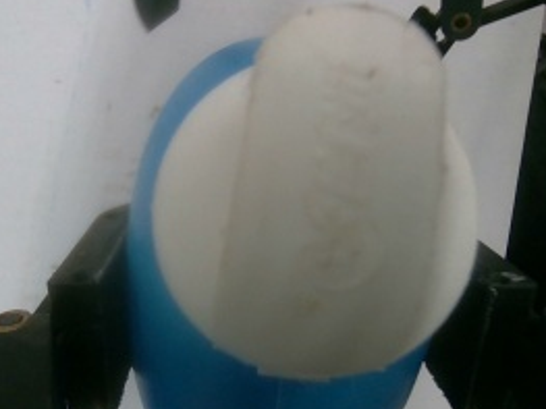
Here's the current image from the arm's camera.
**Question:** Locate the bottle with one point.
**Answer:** <239, 407>

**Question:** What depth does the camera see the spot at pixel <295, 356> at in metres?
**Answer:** 0.064m

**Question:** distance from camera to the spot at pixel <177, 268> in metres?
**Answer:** 0.064m

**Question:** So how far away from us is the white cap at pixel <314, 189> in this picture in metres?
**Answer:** 0.058m

